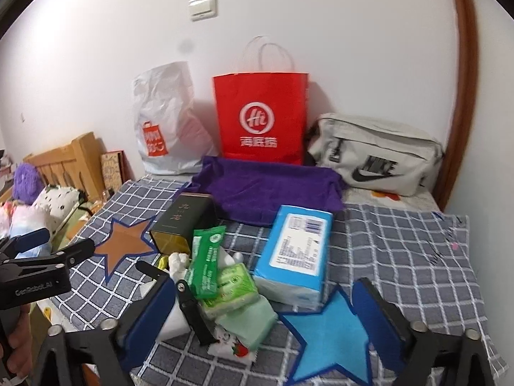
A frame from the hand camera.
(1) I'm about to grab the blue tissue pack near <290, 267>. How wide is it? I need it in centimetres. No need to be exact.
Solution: Best guess: 9 cm.
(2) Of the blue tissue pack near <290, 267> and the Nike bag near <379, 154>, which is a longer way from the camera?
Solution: The Nike bag is the more distant one.
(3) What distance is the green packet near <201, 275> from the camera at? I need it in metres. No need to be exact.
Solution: 0.27 m, roughly.
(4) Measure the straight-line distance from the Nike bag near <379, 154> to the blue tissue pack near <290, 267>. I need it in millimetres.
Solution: That's roughly 382 mm.
